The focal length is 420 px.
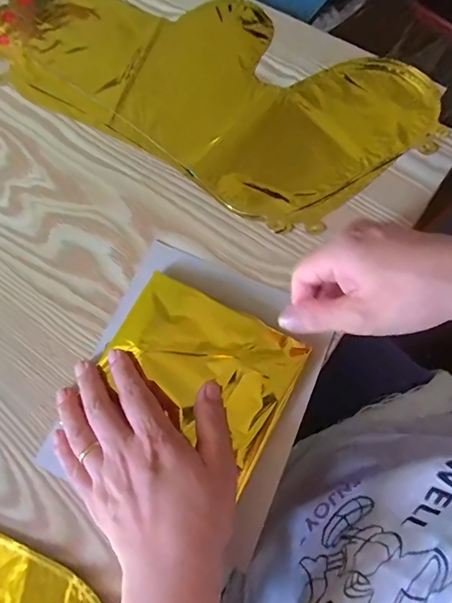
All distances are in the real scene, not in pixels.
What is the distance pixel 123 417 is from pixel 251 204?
204mm

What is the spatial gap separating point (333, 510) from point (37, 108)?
451 mm

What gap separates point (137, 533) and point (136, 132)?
335mm

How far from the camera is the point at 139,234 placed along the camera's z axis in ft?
1.189

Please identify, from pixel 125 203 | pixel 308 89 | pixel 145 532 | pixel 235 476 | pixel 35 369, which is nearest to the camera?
pixel 145 532

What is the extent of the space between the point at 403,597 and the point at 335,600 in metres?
0.055

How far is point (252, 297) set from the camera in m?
0.340

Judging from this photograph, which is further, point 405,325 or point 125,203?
point 125,203

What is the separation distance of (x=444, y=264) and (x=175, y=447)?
0.188 metres

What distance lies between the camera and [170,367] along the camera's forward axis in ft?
1.017

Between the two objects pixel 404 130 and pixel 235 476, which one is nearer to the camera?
pixel 235 476

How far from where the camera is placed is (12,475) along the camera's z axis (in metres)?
0.299

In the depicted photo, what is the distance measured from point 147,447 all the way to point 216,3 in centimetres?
45.1

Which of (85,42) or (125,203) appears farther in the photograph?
(85,42)

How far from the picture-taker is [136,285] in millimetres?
344

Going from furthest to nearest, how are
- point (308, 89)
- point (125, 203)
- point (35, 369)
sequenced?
point (308, 89) → point (125, 203) → point (35, 369)

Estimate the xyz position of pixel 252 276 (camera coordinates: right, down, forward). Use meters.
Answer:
(0.021, -0.020, 0.348)

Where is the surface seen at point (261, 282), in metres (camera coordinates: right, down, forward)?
(0.029, -0.015, 0.345)

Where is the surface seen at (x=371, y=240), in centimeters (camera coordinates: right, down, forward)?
(8.7, -3.7, 25.6)

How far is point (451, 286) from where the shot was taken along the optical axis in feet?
0.766

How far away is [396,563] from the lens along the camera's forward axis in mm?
247

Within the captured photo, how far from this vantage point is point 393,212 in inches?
14.27

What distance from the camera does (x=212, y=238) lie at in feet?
1.185
